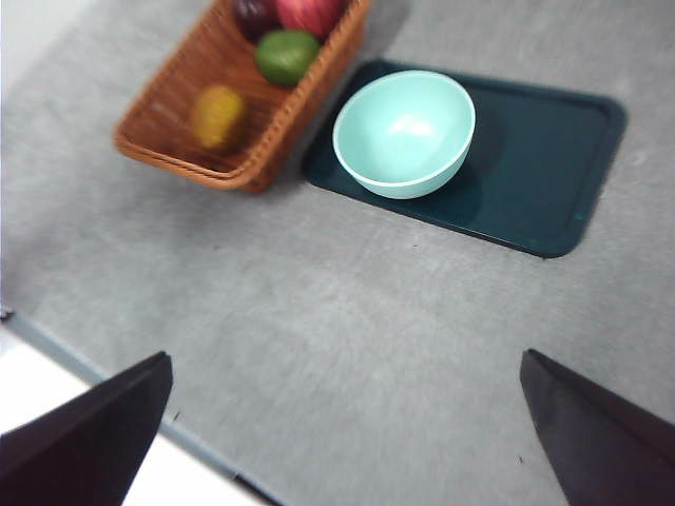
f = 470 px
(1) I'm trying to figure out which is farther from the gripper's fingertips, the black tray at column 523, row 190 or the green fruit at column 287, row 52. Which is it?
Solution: the green fruit
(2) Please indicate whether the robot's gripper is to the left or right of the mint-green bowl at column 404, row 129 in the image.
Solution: left
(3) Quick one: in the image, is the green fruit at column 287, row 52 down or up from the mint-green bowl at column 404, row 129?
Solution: up
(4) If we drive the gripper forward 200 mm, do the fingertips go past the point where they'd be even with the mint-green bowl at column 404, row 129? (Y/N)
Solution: N
